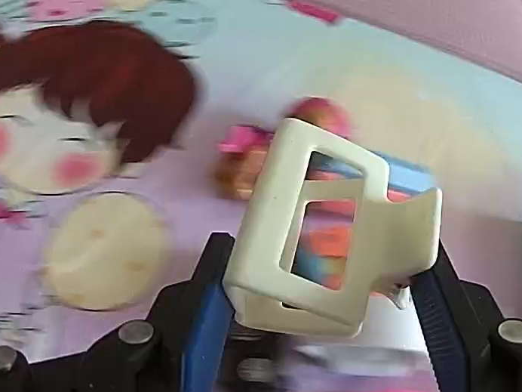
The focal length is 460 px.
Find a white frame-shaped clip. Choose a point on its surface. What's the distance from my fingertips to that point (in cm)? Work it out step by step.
Where the fingertips would meet: at (318, 248), depth ≈ 13.1 cm
White frame-shaped clip: at (394, 236), depth ≈ 11.3 cm
Ahead = object depth - fingertip depth = 11.3 - 13.1 = -1.8 cm
Right of the fingertips ≈ 1.9 cm
Down from the fingertips ≈ -0.8 cm
Straight-line distance = √(ahead² + right² + down²) = √((-1.8)² + 1.9² + (-0.8)²) = 2.7 cm
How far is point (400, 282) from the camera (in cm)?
10.8
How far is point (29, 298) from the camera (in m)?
0.17
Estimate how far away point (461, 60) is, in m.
0.41
